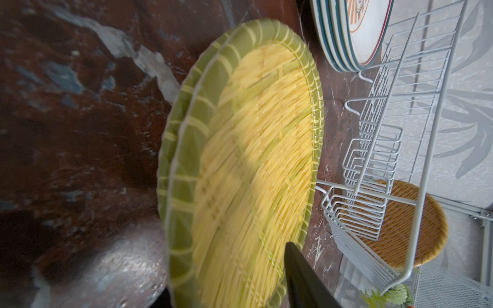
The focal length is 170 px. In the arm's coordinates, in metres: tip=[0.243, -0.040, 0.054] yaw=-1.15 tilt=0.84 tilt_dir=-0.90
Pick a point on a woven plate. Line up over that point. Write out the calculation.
Woven plate: pixel (245, 161)
Going straight down, the gripper lands at: (201, 216)
Error right in the image: about 0.026 m
Error up in the image: about 0.036 m
Image right, in the arm's axes = (cos(yaw), sin(yaw)) = (cos(-1.15), sin(-1.15)) = (0.408, -0.913)
Image up, in the arm's axes = (-sin(yaw), cos(yaw)) = (0.913, 0.408)
Move = error right * image right + error up * image up = 0.026 * (0.408, -0.913) + 0.036 * (0.913, 0.408) = (0.043, -0.009) m
New position = tip + move = (0.243, -0.040) + (0.043, -0.009) = (0.286, -0.049) m
Length of the move = sqrt(0.043^2 + (-0.009)^2) = 0.044 m
Lined up before moving (within 0.02 m)? 0.044 >= 0.02, so no
